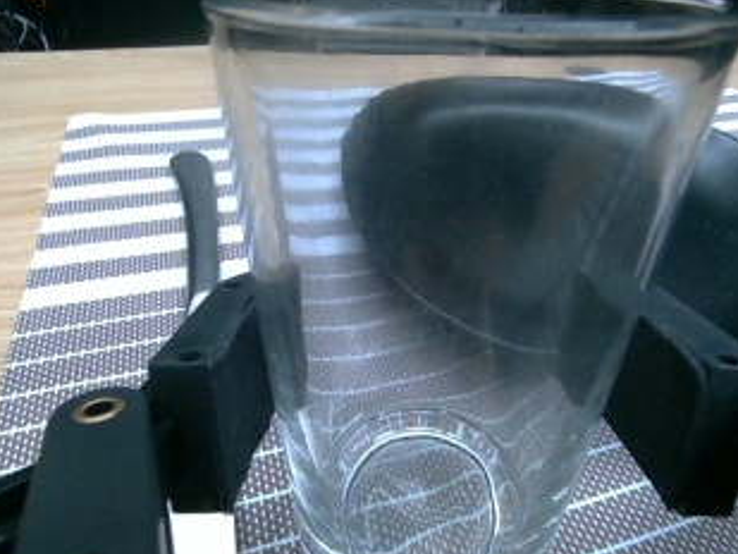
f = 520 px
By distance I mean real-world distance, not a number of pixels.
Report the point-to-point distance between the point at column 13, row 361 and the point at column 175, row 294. 2 inches
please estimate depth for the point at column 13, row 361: 7 inches
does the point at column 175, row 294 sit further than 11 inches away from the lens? no
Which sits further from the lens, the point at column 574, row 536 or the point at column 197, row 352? the point at column 574, row 536
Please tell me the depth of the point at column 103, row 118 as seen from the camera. 11 inches
